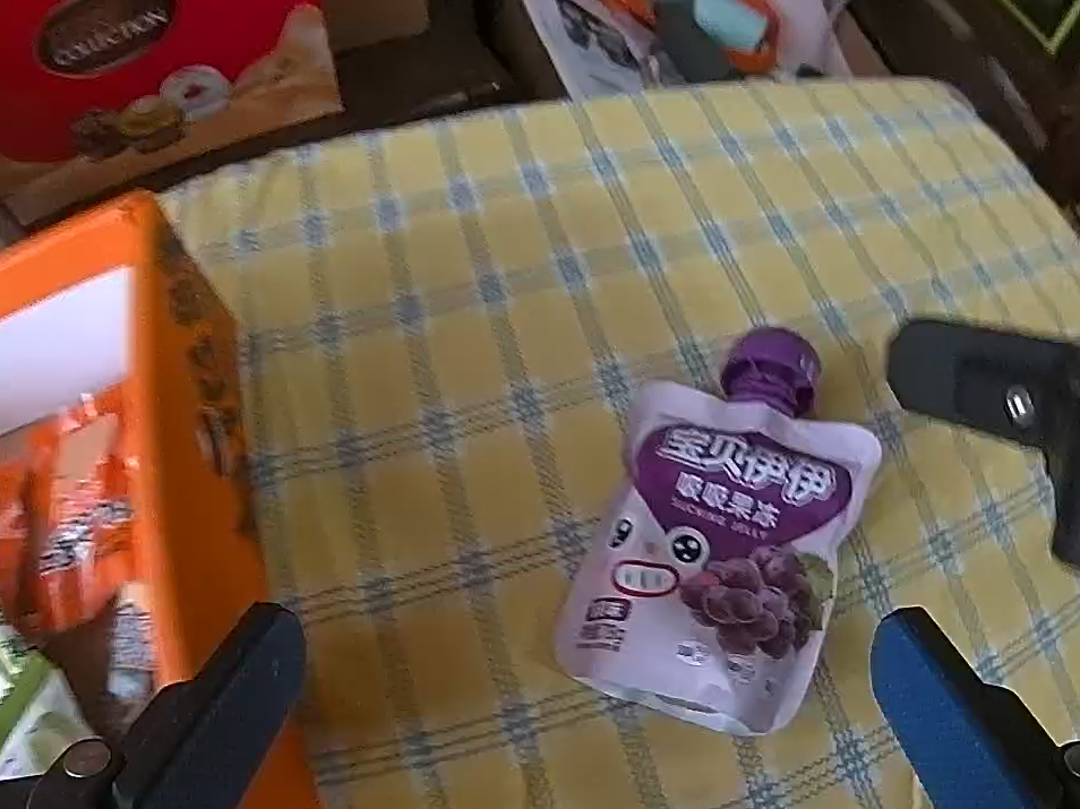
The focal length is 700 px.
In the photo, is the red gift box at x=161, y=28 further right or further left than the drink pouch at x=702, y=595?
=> left
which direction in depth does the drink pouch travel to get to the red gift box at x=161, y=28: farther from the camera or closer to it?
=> farther
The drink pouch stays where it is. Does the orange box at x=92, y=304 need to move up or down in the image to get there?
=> down
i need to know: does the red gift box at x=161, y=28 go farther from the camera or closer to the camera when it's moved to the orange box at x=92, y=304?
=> closer
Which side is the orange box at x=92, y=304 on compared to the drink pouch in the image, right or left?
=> left
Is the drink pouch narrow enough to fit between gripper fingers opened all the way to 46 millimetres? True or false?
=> false
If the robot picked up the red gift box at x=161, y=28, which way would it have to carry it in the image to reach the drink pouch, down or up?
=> down
